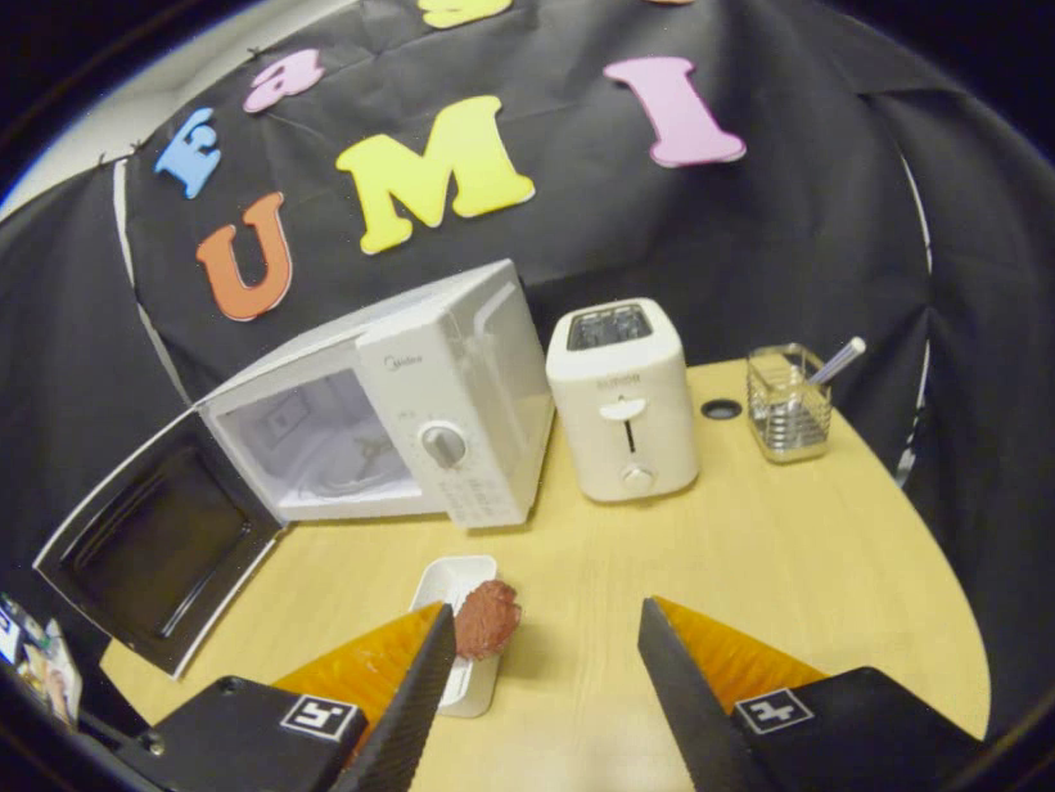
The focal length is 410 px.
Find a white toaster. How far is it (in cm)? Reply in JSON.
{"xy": [612, 351], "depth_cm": 35.3}
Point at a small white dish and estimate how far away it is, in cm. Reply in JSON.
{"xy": [452, 574], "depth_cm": 35.2}
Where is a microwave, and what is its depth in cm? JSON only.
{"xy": [441, 400], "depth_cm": 33.8}
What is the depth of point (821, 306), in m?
0.566
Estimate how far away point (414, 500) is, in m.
0.460
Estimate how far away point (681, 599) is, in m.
0.293
